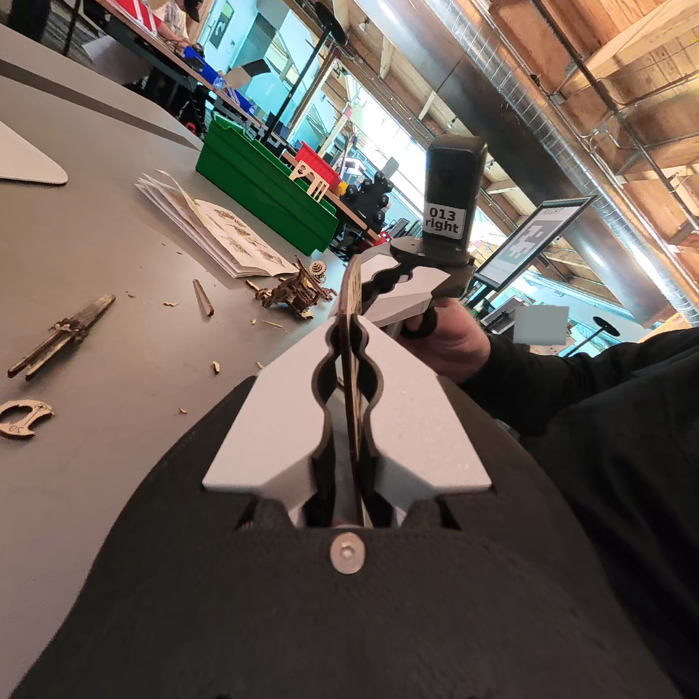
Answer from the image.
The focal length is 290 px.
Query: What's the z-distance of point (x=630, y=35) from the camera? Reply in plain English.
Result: Seen from the camera, point (x=630, y=35) lies at a depth of 2445 mm.
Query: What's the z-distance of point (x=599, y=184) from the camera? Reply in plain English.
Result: Seen from the camera, point (x=599, y=184) lies at a depth of 3323 mm.
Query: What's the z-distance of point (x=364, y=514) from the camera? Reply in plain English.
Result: Seen from the camera, point (x=364, y=514) lies at a depth of 206 mm.
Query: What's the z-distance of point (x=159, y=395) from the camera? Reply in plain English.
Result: Seen from the camera, point (x=159, y=395) lies at a depth of 175 mm.
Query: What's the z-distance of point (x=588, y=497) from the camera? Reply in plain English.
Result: Seen from the camera, point (x=588, y=497) lies at a depth of 255 mm.
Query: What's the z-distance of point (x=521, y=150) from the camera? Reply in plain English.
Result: Seen from the camera, point (x=521, y=150) lies at a depth of 3712 mm.
